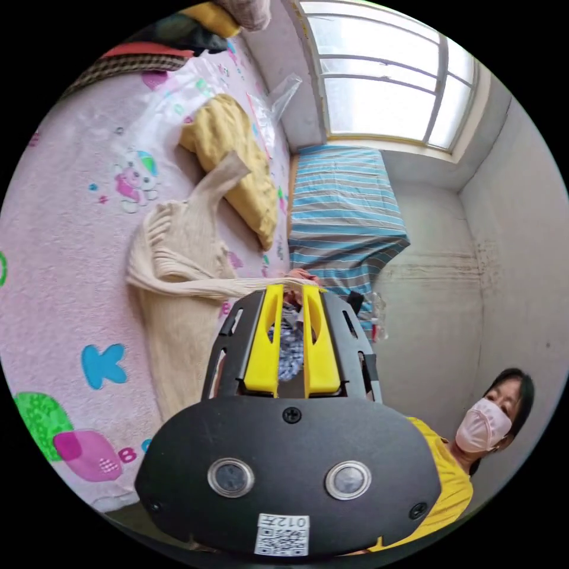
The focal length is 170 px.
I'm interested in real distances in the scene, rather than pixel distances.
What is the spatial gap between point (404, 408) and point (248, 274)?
2.571 metres

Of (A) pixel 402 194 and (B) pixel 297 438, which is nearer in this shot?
(B) pixel 297 438

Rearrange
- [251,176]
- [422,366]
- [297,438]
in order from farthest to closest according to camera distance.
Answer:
1. [422,366]
2. [251,176]
3. [297,438]

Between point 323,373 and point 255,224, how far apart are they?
0.665 meters

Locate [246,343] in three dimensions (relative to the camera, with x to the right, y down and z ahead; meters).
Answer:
(-0.020, 0.026, 0.078)

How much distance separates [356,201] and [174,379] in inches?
63.65

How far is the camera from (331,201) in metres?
1.306

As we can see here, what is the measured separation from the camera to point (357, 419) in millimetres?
44

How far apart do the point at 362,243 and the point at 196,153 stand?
1.255 m

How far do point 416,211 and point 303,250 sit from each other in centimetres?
178.6

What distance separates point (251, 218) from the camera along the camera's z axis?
60.6cm

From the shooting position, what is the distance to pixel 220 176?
39.2 cm

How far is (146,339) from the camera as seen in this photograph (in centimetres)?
24.7

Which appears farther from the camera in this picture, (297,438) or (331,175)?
(331,175)

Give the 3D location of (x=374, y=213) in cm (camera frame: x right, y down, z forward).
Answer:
(74.7, -64.7, 122.0)

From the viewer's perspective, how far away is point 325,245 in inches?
52.74

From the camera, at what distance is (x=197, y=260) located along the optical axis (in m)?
0.391

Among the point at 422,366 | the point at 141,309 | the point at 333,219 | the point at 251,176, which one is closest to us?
the point at 141,309

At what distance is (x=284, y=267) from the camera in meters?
1.280

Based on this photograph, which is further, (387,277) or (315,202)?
(387,277)

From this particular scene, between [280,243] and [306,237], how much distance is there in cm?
28.0

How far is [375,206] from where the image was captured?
48.43 inches

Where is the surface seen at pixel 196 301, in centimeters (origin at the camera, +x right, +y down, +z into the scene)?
(-22.8, 3.2, 38.5)
